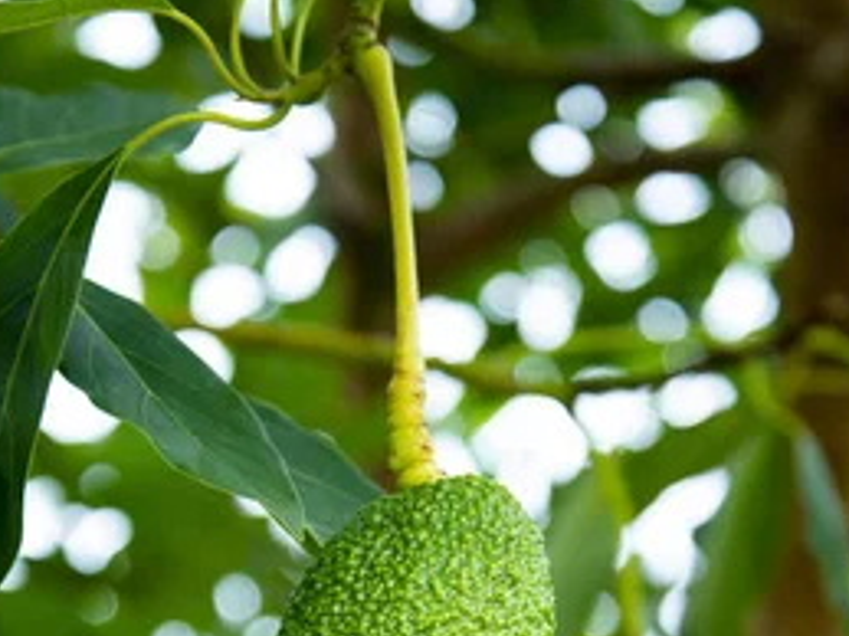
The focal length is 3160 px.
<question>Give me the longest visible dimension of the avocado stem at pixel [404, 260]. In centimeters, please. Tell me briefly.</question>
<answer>Best guess, 12.4cm.</answer>
